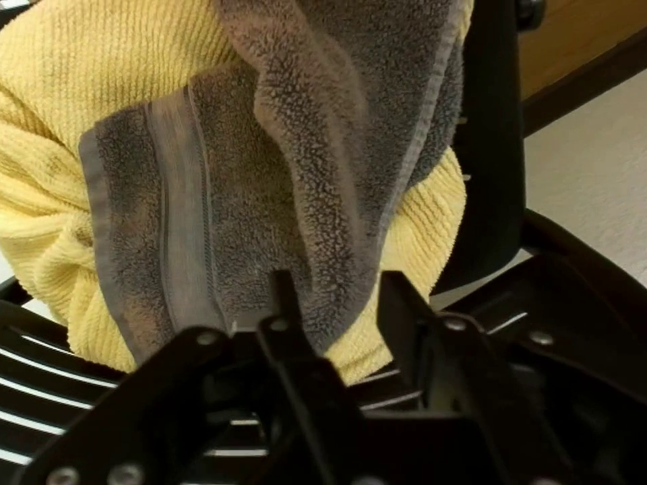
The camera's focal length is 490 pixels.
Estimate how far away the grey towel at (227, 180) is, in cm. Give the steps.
Real size ≈ 22.7 cm
Edge pixels: (86, 180), (419, 180)
Apparent size = 419 - 86 = 333 px
Depth = focal length · real size / apparent size = 490 · 22.7 / 333 = 33.4 cm
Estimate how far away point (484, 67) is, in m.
0.37
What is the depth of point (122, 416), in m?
0.09
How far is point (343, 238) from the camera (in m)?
0.29
